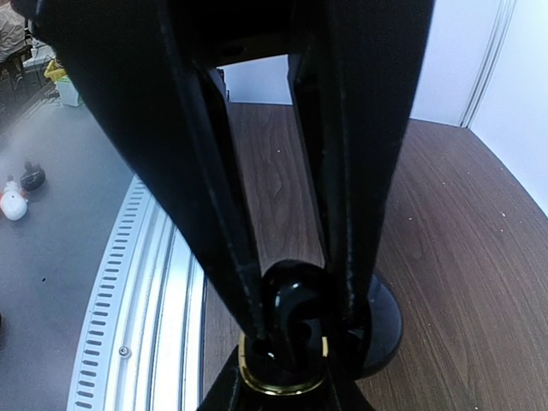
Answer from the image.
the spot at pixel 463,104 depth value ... 73 cm.
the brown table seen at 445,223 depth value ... 41 cm.
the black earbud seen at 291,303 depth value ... 6 cm.
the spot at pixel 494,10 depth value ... 52 cm.
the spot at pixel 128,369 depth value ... 21 cm.
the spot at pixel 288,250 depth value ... 34 cm.
